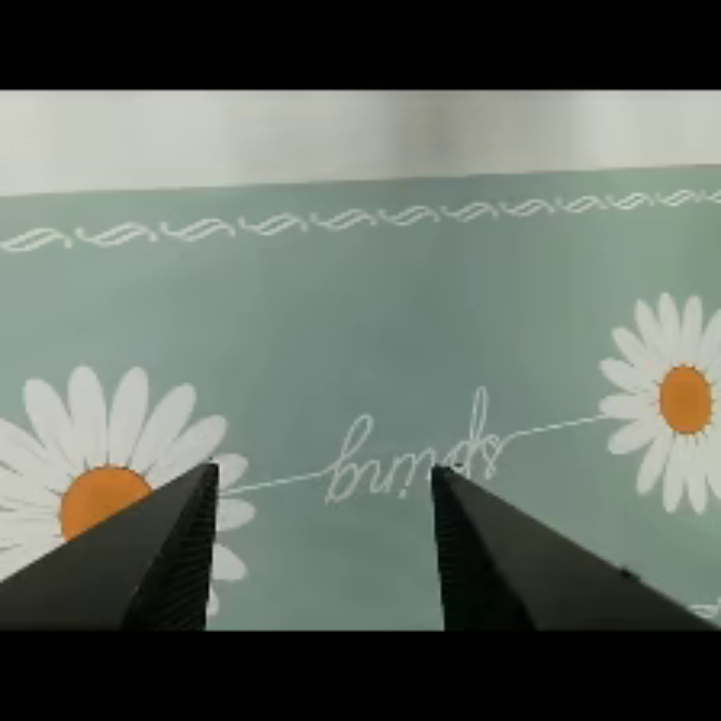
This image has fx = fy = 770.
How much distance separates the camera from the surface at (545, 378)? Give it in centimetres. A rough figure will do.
Around 40 centimetres.

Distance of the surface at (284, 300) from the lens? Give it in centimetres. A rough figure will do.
Around 35 centimetres.

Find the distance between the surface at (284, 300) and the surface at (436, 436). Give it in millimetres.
Around 97 millimetres.

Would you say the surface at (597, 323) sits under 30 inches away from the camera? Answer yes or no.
Yes.

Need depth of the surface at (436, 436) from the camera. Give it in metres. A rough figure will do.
Around 0.37 metres.

